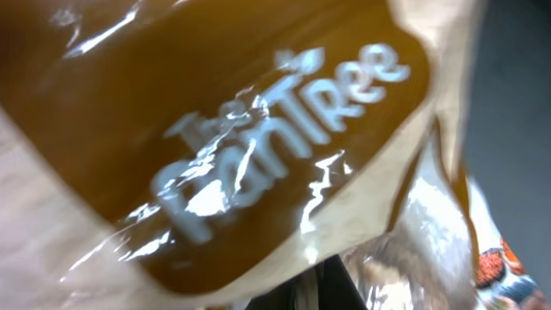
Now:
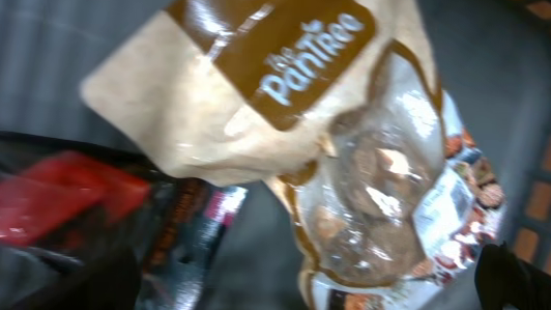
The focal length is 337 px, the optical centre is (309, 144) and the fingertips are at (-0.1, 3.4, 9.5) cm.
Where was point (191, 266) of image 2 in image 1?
out of view
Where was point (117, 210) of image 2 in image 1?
out of view
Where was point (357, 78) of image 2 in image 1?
[381, 185]
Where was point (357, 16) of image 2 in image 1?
[400, 51]
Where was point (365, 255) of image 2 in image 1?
out of view
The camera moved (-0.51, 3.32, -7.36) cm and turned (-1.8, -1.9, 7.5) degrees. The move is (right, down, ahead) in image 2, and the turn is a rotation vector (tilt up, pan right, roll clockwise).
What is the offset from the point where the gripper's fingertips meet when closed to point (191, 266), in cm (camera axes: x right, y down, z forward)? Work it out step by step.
Match in image 1: out of view, so can't triangulate
Depth by eye ≈ 16.9 cm
Right of the camera = (x - centre x) * depth / focal length = (191 - 309) * 16.9 / 337 = -5.9 cm
Down from the camera = (y - centre y) * depth / focal length = (266 - 144) * 16.9 / 337 = 6.1 cm
From the fingertips = (right, down, depth) - fingertips = (-5.9, 6.1, 16.9) - (-0.1, 3.4, 9.5) = (-5.8, 2.7, 7.4) cm
Would the fingertips close on that exact spot? no
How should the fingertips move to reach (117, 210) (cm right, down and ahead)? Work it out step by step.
Match in image 1: out of view, so can't triangulate
Depth by eye ≈ 13.5 cm
Right of the camera = (x - centre x) * depth / focal length = (117 - 309) * 13.5 / 337 = -7.7 cm
Down from the camera = (y - centre y) * depth / focal length = (210 - 144) * 13.5 / 337 = 2.6 cm
From the fingertips = (right, down, depth) - fingertips = (-7.7, 2.6, 13.5) - (-0.1, 3.4, 9.5) = (-7.6, -0.8, 4.0) cm
Would the fingertips close on that exact spot? no
